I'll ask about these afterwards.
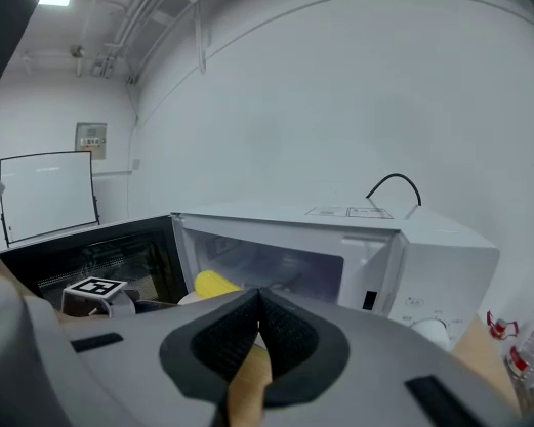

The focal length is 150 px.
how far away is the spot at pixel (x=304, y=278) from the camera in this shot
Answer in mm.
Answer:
361 millimetres
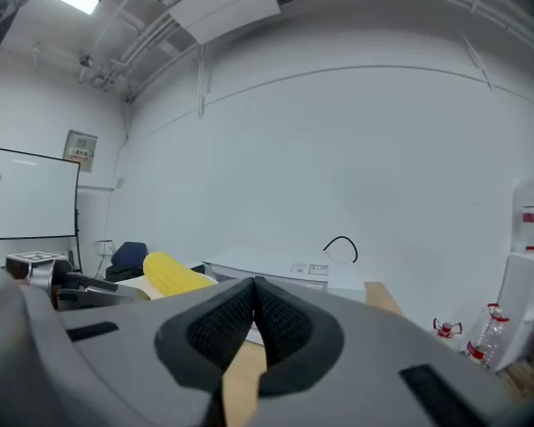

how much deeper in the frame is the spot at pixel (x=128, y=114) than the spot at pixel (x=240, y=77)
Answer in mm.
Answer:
616 millimetres
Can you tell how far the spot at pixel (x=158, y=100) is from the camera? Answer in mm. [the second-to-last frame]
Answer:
1244 millimetres
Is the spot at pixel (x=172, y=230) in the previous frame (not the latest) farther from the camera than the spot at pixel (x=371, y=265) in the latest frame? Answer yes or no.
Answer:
no
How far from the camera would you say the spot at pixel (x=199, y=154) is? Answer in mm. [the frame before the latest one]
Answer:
1006 millimetres
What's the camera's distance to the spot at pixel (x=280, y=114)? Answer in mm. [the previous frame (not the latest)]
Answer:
668 millimetres
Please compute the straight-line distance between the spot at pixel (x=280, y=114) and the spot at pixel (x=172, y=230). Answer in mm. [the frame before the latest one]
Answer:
698 millimetres
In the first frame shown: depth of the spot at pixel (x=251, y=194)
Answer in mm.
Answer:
841 millimetres
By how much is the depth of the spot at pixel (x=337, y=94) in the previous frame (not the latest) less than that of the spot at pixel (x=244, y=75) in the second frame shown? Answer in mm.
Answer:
438 millimetres
